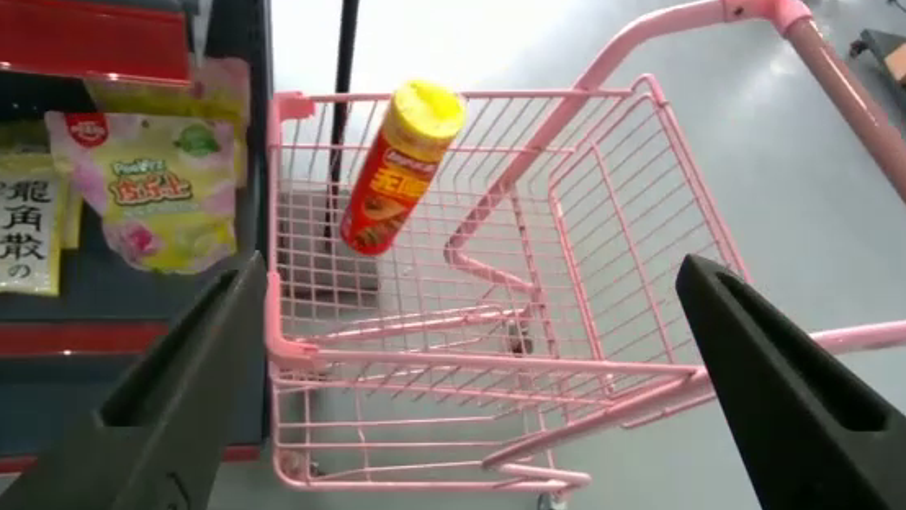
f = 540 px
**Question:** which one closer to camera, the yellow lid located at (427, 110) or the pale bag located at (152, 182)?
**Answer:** the yellow lid

